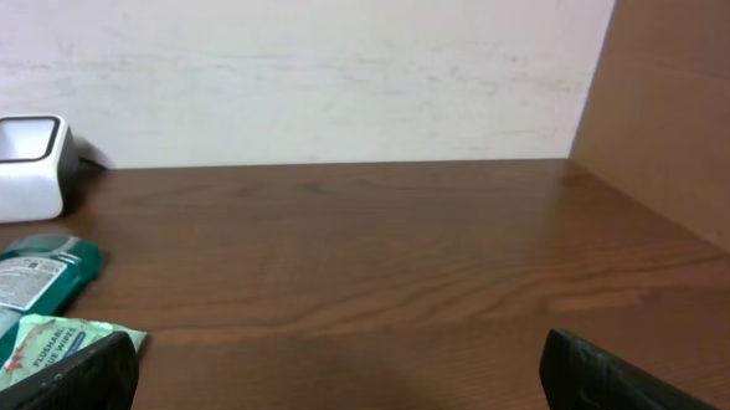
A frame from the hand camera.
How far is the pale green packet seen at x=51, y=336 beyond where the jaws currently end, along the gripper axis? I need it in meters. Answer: 0.140 m along the approach axis.
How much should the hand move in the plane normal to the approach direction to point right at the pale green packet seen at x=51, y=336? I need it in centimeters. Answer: Move 19.0 cm left and 11.0 cm down.
